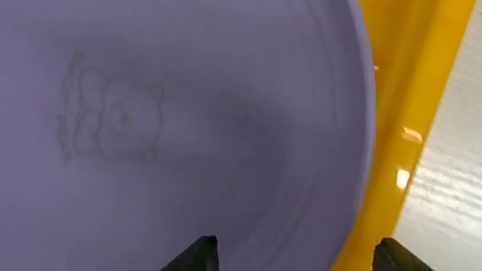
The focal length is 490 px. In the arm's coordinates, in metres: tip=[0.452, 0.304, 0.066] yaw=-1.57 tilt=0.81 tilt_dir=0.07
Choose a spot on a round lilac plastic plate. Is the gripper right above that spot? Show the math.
Round lilac plastic plate: pixel (136, 71)
Going straight down, the gripper lands at: (303, 232)
Error right in the picture ≈ -0.067 m
Error up in the picture ≈ 0.062 m
Picture right, in the arm's axes = (cos(yaw), sin(yaw)) = (cos(-1.57), sin(-1.57)) = (0.001, -1.000)
Picture up, in the arm's axes = (-sin(yaw), cos(yaw)) = (1.000, 0.001)
Move = error right × picture right + error up × picture up = -0.067 × (0.001, -1.000) + 0.062 × (1.000, 0.001) = (0.062, 0.067) m
New position = tip + move = (0.452, 0.304) + (0.062, 0.067) = (0.514, 0.371) m
Distance to move = √(0.062² + 0.067²) = 0.091 m
Lined up (within 0.02 m)? 0.091 ≥ 0.02, so no
